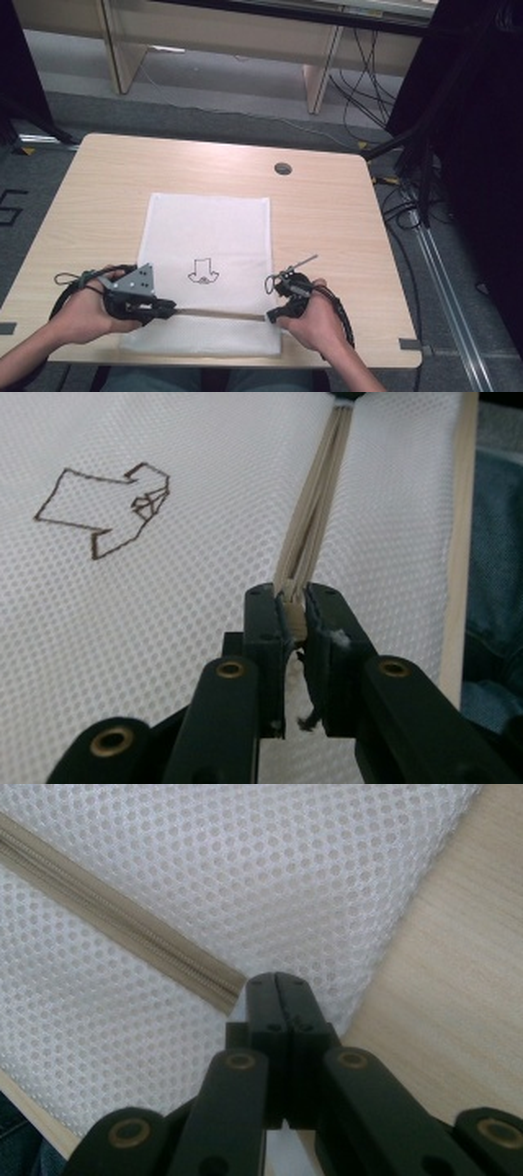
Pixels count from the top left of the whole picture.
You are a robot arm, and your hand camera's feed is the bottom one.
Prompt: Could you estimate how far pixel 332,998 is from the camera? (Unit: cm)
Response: 10.4 cm

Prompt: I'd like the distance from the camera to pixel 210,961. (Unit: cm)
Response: 10.0 cm

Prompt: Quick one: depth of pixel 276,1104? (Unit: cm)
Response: 7.3 cm

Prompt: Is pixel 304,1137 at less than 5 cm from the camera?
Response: nope

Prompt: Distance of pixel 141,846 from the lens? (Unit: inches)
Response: 4.7 in

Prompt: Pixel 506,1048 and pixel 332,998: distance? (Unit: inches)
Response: 2.0 in

